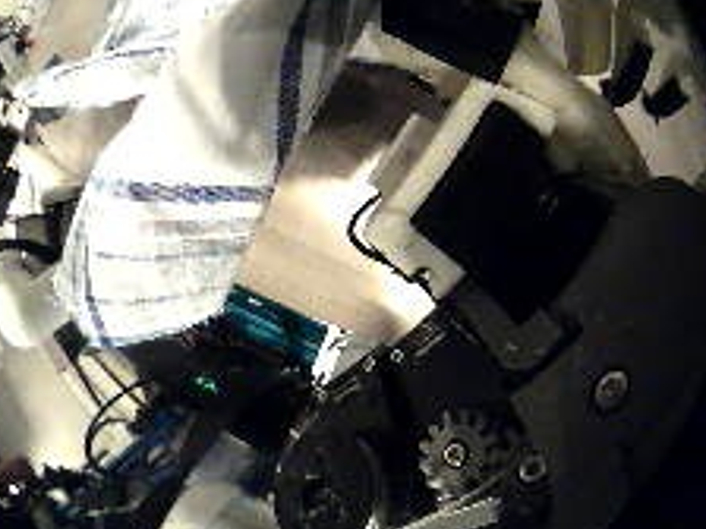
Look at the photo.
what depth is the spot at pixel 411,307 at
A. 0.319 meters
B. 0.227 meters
B

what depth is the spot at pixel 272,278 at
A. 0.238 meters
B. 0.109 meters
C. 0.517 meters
A

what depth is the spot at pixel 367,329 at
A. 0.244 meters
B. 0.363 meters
A

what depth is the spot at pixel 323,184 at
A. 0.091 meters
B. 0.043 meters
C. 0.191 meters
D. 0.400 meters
C

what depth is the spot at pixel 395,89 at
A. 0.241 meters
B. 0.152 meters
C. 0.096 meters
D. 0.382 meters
B

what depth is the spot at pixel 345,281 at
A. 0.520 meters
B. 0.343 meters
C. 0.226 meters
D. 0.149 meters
C

